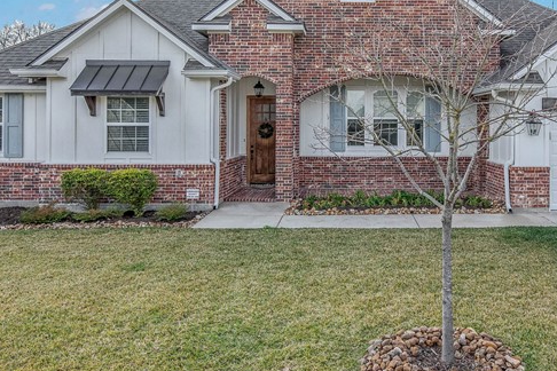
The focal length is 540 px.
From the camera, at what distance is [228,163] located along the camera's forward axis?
13.3 m

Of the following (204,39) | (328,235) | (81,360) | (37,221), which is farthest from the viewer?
(204,39)

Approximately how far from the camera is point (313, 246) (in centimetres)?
868

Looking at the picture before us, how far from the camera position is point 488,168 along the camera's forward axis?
12420 mm

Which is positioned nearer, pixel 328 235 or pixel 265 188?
pixel 328 235

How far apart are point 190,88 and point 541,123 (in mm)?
7482

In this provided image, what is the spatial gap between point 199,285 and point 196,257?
1.45 metres

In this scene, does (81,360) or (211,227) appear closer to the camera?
(81,360)

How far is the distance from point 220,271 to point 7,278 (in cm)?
265

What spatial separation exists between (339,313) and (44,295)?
346cm

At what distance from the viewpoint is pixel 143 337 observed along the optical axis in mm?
5466

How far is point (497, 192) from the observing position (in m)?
11.8

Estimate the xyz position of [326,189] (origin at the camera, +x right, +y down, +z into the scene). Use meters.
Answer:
(1.25, 0.06, 13.63)

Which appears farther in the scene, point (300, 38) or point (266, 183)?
point (266, 183)

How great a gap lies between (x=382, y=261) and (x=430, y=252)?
906mm

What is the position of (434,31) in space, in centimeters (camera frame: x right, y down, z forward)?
(327, -322, 1067)

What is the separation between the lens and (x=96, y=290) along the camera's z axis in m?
7.02

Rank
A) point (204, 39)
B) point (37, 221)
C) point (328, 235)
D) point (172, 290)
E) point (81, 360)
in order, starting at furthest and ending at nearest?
point (204, 39)
point (37, 221)
point (328, 235)
point (172, 290)
point (81, 360)

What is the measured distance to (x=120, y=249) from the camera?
30.1 ft

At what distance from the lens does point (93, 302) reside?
6.55 meters

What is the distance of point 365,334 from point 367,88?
29.5 ft

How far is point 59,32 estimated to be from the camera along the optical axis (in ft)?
47.5

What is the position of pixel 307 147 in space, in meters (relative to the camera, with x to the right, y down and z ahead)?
(0.79, -1.00, 13.56)
